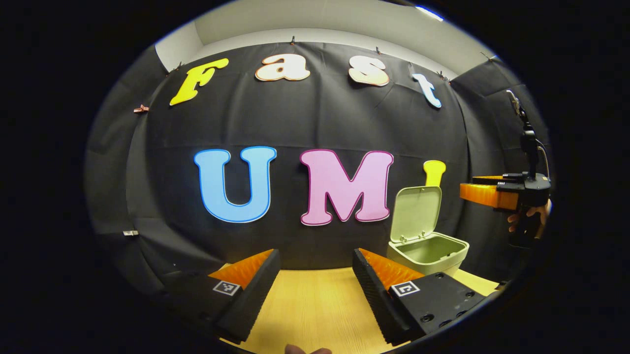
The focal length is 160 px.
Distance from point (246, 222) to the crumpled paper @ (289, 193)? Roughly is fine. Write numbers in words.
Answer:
not in view
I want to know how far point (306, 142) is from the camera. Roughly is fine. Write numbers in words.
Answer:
fifty-five centimetres
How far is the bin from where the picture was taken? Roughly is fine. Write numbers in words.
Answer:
forty-one centimetres
